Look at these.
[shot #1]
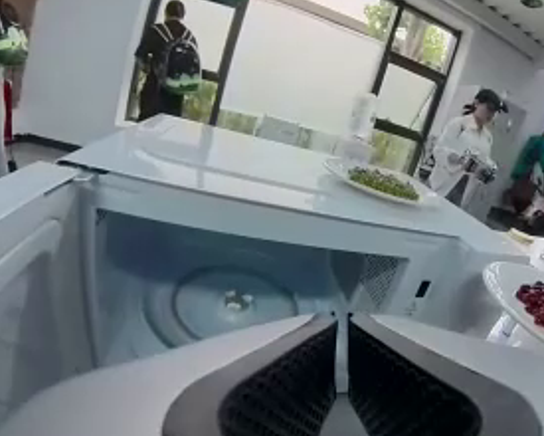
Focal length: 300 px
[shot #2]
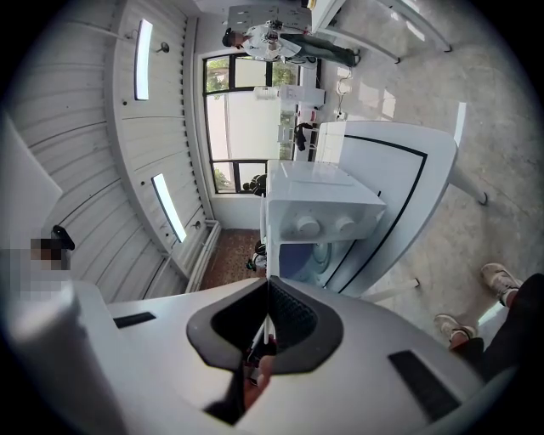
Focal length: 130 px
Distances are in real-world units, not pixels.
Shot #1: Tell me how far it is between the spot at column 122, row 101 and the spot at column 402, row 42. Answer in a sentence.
The Euclidean distance from the spot at column 122, row 101 to the spot at column 402, row 42 measures 10.7 feet.
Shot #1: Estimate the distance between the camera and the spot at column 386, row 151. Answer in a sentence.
The camera is separated from the spot at column 386, row 151 by 11.9 feet.
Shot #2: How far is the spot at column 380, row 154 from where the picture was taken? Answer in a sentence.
The photo places the spot at column 380, row 154 at a depth of 0.8 feet.
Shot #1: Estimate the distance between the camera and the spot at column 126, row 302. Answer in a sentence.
Along the camera's viewing axis, the spot at column 126, row 302 is 1.2 feet out.
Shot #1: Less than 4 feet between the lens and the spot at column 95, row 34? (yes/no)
No
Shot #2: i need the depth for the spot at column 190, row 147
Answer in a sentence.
From the lens, the spot at column 190, row 147 is about 8.4 feet away.
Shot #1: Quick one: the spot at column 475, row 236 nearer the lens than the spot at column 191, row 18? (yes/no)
Yes
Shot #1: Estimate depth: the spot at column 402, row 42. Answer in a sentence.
The camera sees the spot at column 402, row 42 at a depth of 9.8 feet.
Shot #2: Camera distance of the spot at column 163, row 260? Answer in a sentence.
By my estimate, the spot at column 163, row 260 is 6.3 feet from the camera.
